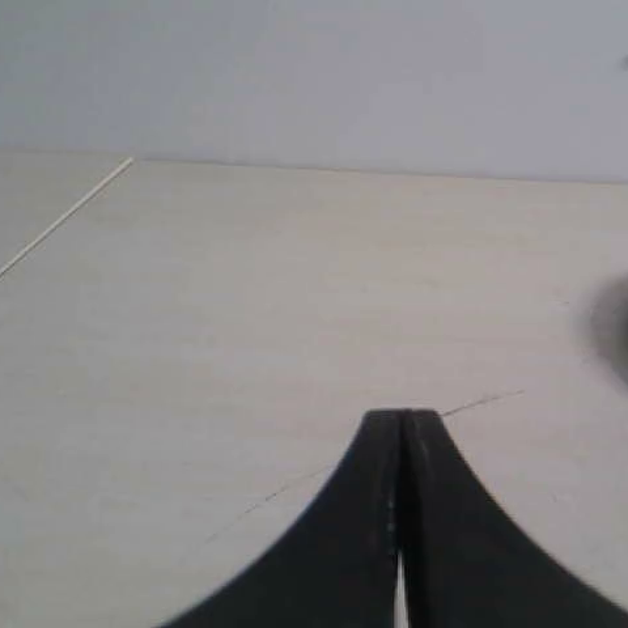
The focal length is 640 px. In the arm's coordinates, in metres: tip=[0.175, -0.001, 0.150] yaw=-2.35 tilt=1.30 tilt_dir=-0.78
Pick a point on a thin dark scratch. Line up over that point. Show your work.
Thin dark scratch: at (489, 398)
Going straight down, the gripper lands: below the image
Error right in the image: about 0.055 m
Error up in the image: about 0.200 m
Image right, in the arm's axes = (cos(yaw), sin(yaw)) = (cos(-2.35), sin(-2.35)) = (-0.703, -0.711)
Image up, in the arm's axes = (-sin(yaw), cos(yaw)) = (0.711, -0.703)
Move = error right * image right + error up * image up = 0.055 * (-0.703, -0.711) + 0.200 * (0.711, -0.703) = (0.104, -0.180) m
New position = tip + move = (0.175, -0.001) + (0.104, -0.180) = (0.279, -0.181) m
Length of the move = sqrt(0.104^2 + (-0.180)^2) = 0.208 m
Already lined up (within 0.02 m)? 0.208 >= 0.02, so no
